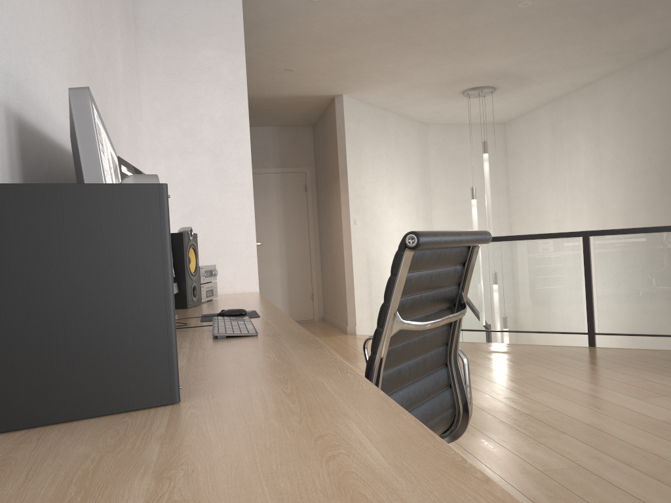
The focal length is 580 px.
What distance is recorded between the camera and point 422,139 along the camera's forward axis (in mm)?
8251

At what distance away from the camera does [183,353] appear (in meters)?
1.32

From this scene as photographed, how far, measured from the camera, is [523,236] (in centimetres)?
529

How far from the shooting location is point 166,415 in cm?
80

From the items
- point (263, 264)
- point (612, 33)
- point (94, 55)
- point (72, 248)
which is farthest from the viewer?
point (263, 264)

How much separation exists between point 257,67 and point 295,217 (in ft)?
9.47

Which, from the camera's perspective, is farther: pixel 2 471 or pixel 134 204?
pixel 134 204

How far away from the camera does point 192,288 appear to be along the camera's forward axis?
259cm

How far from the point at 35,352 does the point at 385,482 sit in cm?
51

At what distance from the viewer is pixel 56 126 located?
1424 mm

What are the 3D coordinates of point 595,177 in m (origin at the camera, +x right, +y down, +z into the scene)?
(2.99, -0.85, 6.67)

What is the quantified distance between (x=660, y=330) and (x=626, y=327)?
250mm

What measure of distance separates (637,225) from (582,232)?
4.83 ft

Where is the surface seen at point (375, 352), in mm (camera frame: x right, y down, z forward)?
(85, 213, 1224)

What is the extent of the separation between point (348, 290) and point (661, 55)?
392 cm

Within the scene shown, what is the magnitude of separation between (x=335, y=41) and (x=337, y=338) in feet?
10.1

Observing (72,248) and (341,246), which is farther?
(341,246)

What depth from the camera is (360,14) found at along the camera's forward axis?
4.32 meters

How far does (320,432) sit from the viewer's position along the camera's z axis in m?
0.68

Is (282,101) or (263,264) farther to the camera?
(263,264)

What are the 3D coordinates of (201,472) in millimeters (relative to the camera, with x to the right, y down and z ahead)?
(-134, 220, 579)

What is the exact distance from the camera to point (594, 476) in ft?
7.60

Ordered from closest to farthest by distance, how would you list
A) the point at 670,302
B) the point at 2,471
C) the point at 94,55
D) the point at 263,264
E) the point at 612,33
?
the point at 2,471
the point at 94,55
the point at 670,302
the point at 612,33
the point at 263,264
